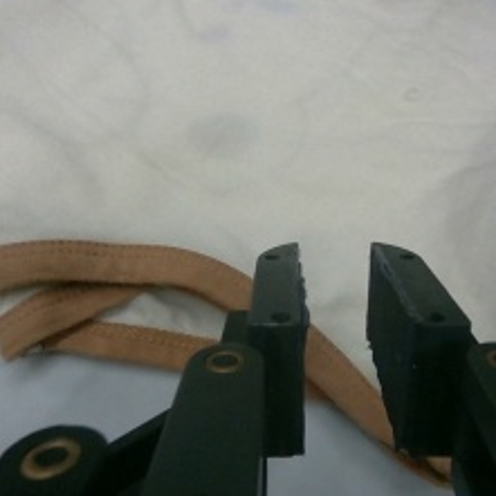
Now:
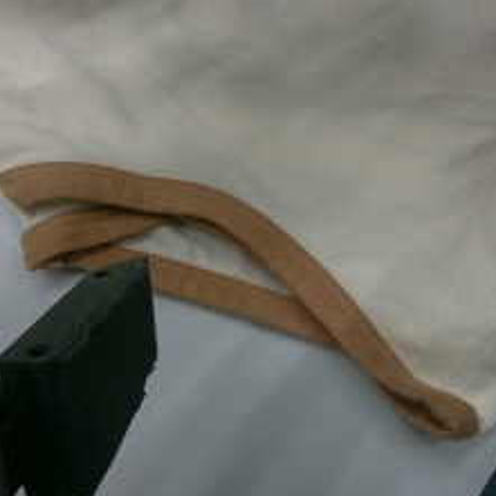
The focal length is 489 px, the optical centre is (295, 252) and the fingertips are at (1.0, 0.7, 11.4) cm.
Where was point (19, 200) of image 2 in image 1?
out of view
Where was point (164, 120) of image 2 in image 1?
[129, 177]
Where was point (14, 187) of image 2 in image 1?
out of view
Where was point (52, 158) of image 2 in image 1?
[16, 237]
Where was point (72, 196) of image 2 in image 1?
[44, 278]
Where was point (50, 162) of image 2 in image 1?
[15, 243]
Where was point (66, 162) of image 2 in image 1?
[32, 241]
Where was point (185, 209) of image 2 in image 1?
[163, 278]
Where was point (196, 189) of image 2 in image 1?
[172, 254]
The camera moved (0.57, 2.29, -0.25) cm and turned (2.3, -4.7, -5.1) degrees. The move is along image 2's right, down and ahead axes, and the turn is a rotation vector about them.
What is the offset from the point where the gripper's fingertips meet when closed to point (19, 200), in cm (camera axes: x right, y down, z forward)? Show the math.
Match in image 1: out of view, so can't triangulate
Depth by eye ~ 13.6 cm
Right of the camera = (x - centre x) * depth / focal length = (19 - 295) * 13.6 / 489 = -7.7 cm
Down from the camera = (y - centre y) * depth / focal length = (200 - 252) * 13.6 / 489 = -1.4 cm
Offset = (right, down, depth) - fingertips = (-7.7, -1.4, 13.6) - (1.0, 0.7, 11.4) = (-8.7, -2.1, 2.2) cm
Would the fingertips close on that exact spot? no
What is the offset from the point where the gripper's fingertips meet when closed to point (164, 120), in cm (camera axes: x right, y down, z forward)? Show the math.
Match in image 1: (129, 177)
Lens distortion: small
Without the rotation = (129, 177) rotated by (-2.3, 4.7, 5.1) degrees = (180, 186)
Shift in y = 186 - 120 = 66 px
Pixels from centre = 186 - 252 = -66 px
Depth = (focal length * move down - pixels from centre * move ahead) / shift = (489 * 2.29 - (-66) * (-0.25)) / 66 = (1119.81 - 16.5) / 66 = 1103.31 / 66 = 16.7 cm
Right of the camera = (x - centre x) * depth / focal length = (164 - 295) * 16.7 / 489 = -4.5 cm
Down from the camera = (y - centre y) * depth / focal length = (120 - 252) * 16.7 / 489 = -4.5 cm
Offset = (right, down, depth) - fingertips = (-4.5, -4.5, 16.7) - (1.0, 0.7, 11.4) = (-5.5, -5.2, 5.3) cm
Would the fingertips close on that exact spot? no
